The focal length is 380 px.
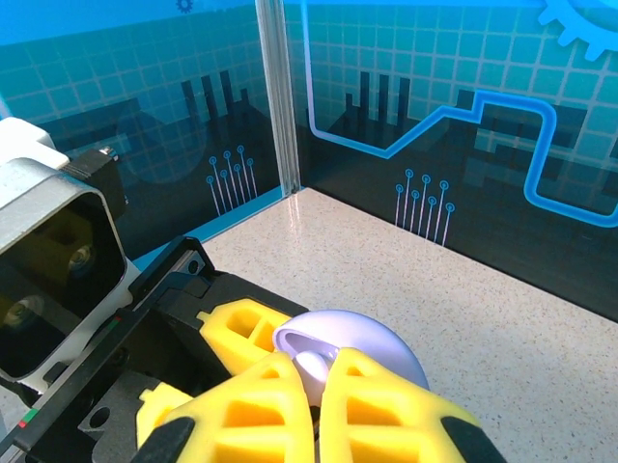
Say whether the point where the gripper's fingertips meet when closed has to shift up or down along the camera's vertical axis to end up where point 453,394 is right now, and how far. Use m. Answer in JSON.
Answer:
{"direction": "down", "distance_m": 0.172}

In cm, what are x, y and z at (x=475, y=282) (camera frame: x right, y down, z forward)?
(28.4, 8.1, 64.8)

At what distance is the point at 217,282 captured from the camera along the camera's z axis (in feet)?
0.46

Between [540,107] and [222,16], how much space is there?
1.903 feet

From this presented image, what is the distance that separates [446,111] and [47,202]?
0.63 meters

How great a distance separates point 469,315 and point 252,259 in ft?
1.32

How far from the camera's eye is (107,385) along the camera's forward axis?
0.12 meters

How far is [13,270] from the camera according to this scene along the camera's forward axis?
0.268 ft

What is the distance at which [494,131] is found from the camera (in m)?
0.57

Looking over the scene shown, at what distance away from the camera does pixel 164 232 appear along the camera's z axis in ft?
2.66

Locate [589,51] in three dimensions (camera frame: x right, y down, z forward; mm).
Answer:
(334, -220, 448)

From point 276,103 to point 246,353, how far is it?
821mm

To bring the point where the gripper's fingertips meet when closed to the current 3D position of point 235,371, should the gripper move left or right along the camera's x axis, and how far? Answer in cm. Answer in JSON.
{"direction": "left", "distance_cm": 2.9}

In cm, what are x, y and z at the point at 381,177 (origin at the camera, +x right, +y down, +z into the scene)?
(14.7, -12.0, 77.6)

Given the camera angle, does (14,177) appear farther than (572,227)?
No

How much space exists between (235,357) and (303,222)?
0.71m

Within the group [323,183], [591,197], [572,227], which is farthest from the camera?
[323,183]

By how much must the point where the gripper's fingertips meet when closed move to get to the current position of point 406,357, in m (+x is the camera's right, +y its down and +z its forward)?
(0.025, -0.001, 0.011)

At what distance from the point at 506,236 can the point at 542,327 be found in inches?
6.05

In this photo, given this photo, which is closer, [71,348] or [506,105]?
[71,348]

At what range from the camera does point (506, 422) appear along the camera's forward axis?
453mm

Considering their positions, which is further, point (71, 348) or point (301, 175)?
point (301, 175)

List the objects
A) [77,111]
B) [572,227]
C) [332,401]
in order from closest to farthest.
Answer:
[332,401] < [572,227] < [77,111]

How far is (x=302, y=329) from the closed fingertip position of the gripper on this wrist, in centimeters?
1.4

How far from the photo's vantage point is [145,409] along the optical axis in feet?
0.35

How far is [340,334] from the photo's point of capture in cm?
10.2

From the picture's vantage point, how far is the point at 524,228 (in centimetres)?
60.2
